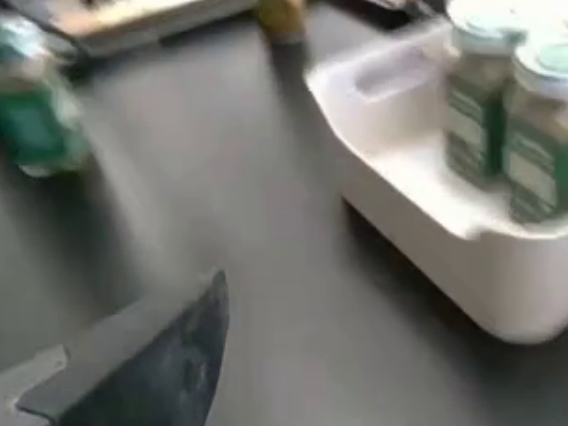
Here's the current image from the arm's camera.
Input: What's the camera depth reading for the spot at column 17, row 227 (centimeters)? Just the number.
Output: 45
Input: In terms of distance from the camera, by what margin does the spot at column 243, row 62 exceed the spot at column 498, row 296 (centimeters)? Just the number.
Output: 32
Input: Depth of the spot at column 293, row 106 from the viewer (centimeters)? Just the number.
Output: 51
Input: Tell me how far into the scene the spot at column 278, row 216 sits, measured from the camera. Answer in centimeters. Just the number.
Output: 40
